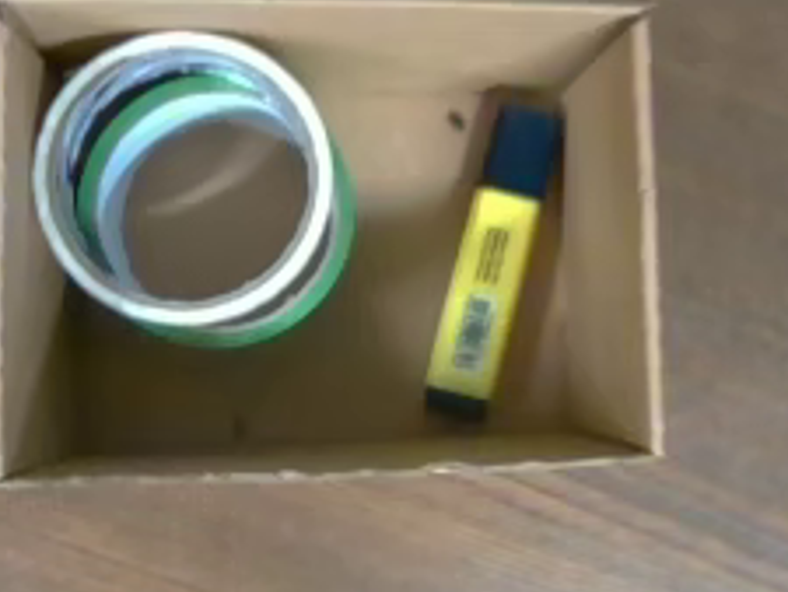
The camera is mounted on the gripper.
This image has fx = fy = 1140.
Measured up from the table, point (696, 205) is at 0.000 metres.
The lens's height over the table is 0.430 metres.
